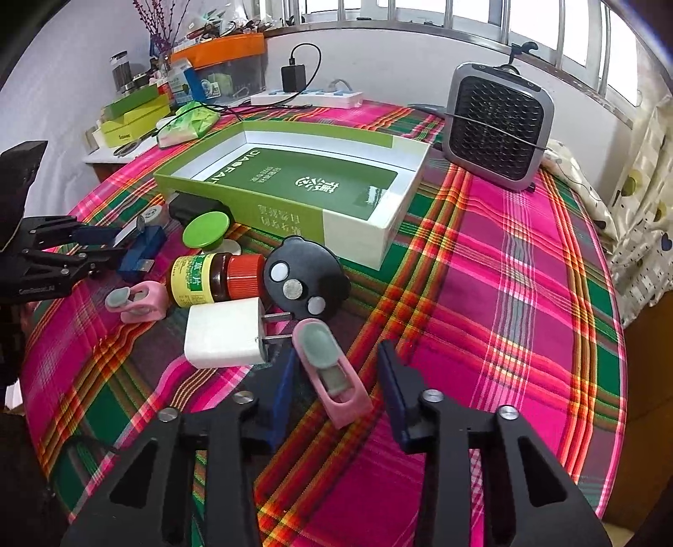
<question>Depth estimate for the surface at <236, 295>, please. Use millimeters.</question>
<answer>around 127 mm</answer>
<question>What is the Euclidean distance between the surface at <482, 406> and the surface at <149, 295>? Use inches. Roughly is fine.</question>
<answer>around 8 in</answer>
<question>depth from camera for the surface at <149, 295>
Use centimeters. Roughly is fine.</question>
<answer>around 13 cm</answer>
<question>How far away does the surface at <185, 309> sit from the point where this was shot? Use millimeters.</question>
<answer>around 146 mm</answer>
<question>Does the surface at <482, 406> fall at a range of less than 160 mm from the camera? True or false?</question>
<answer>true</answer>
